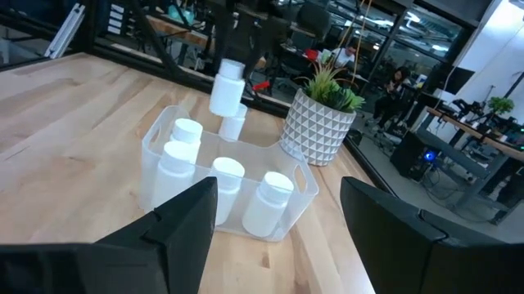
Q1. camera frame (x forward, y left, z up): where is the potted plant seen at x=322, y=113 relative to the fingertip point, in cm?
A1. (39.8, -11.0, 8.1)

